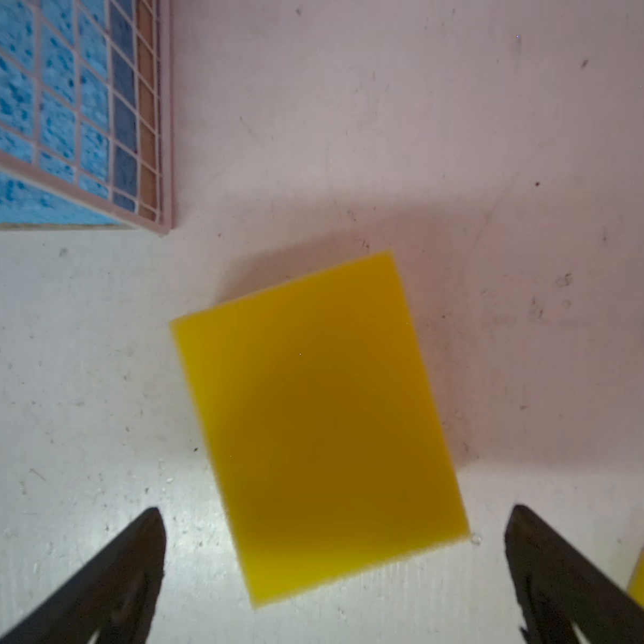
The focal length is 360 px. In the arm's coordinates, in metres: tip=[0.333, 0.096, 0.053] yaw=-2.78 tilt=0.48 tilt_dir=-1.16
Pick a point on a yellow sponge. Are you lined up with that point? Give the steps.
Yellow sponge: pixel (314, 412)
Where the gripper would land: (326, 497)
Gap right in the picture ≈ -0.003 m
Gap up in the picture ≈ 0.025 m
Picture right, in the arm's axes = (cos(yaw), sin(yaw)) = (cos(-2.78), sin(-2.78)) = (-0.935, -0.354)
Picture up, in the arm's axes = (-sin(yaw), cos(yaw)) = (0.354, -0.935)
Move = gap right × picture right + gap up × picture up = -0.003 × (-0.935, -0.354) + 0.025 × (0.354, -0.935) = (0.012, -0.022) m
Target = tip + move = (0.333, 0.096) + (0.012, -0.022) = (0.345, 0.074) m
Length of the move = √(0.012² + (-0.022)²) = 0.025 m
Lined up (within 0.02 m)? 0.025 ≥ 0.02, so no
